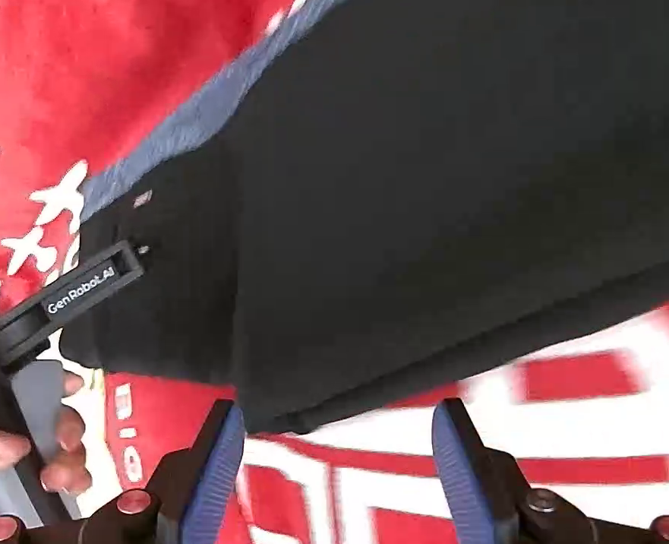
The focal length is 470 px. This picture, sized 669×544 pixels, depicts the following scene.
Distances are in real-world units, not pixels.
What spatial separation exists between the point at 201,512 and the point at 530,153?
12.8 cm

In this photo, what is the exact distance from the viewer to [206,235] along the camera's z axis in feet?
0.946

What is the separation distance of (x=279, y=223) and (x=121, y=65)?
232mm

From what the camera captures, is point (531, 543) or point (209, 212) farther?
point (209, 212)

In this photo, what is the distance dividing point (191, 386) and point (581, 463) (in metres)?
0.257

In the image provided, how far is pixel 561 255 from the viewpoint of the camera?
0.122m

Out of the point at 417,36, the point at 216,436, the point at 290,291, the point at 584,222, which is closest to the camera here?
the point at 216,436

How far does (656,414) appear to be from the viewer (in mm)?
101

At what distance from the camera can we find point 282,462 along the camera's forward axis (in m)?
0.236

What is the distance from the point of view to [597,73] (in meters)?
0.112

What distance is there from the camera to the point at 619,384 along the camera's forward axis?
11.0 centimetres

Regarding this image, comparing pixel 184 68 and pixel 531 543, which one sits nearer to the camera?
pixel 531 543

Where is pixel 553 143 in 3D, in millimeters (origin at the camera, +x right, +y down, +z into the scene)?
(65, -39, 124)

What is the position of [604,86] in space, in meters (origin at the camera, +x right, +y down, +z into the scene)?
(0.078, -0.055, 0.111)

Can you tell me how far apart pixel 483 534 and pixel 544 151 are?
4.16 inches

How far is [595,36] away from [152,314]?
317 millimetres

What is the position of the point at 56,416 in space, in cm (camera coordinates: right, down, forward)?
(-14.8, 7.5, 20.7)

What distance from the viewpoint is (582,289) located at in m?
0.117

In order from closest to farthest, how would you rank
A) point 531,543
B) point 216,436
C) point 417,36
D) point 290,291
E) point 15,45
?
point 531,543 → point 216,436 → point 417,36 → point 290,291 → point 15,45

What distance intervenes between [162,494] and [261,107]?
0.223 m

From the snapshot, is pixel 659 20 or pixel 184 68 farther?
pixel 184 68

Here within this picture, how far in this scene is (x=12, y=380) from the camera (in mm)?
185

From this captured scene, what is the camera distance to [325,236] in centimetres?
19.6
